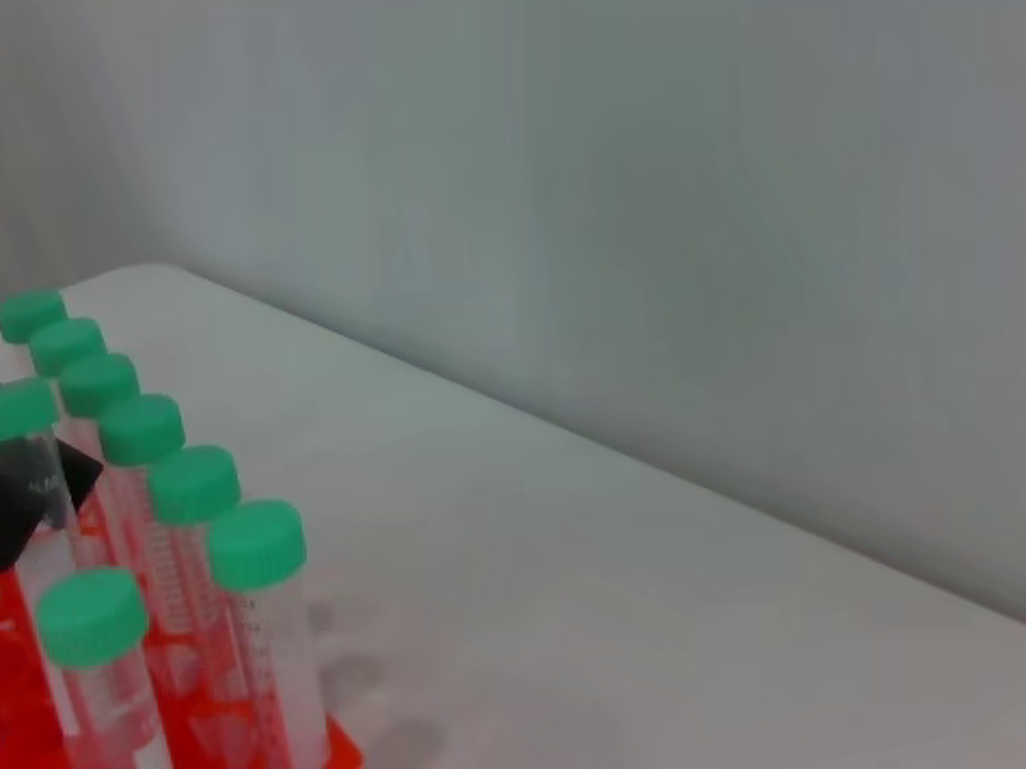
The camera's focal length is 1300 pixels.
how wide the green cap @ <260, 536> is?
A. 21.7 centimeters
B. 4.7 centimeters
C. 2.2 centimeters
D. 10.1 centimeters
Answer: C. 2.2 centimeters
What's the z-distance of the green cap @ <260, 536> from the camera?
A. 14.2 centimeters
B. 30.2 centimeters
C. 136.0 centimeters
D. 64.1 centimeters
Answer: B. 30.2 centimeters
